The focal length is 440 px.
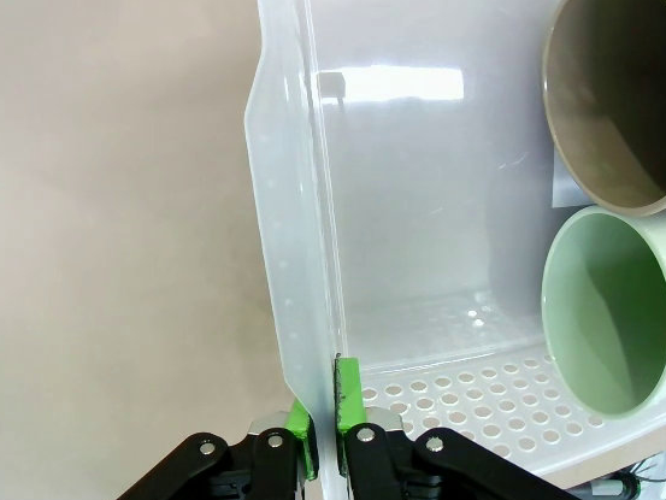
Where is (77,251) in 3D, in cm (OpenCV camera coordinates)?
(-12.8, 0.0, 19.3)

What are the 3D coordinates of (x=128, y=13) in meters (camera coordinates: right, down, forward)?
(-0.089, -0.105, 0.158)

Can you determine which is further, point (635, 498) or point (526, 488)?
point (635, 498)

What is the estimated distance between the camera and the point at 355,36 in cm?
16.7

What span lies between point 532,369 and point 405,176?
4.87 inches

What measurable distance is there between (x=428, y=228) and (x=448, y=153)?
0.035 meters

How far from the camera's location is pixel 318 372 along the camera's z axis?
113mm

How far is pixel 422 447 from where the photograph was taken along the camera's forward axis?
3.62 inches

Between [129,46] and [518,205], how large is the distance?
192mm

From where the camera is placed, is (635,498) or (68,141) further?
(635,498)

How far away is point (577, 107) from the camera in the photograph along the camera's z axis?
174 millimetres

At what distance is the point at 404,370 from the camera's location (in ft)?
0.726

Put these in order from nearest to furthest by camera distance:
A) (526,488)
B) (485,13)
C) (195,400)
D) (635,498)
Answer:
(526,488), (485,13), (195,400), (635,498)

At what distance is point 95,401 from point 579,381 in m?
0.264

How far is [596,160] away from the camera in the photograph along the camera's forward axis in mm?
171

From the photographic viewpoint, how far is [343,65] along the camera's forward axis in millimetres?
171

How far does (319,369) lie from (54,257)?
0.537 ft

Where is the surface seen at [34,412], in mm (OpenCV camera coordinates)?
(-196, 108, 226)

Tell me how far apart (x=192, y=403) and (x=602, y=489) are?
21.21 inches

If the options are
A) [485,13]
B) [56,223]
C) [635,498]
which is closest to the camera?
[485,13]

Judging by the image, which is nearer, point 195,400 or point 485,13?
point 485,13

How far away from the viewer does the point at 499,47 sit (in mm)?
169

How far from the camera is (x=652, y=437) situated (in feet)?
0.843
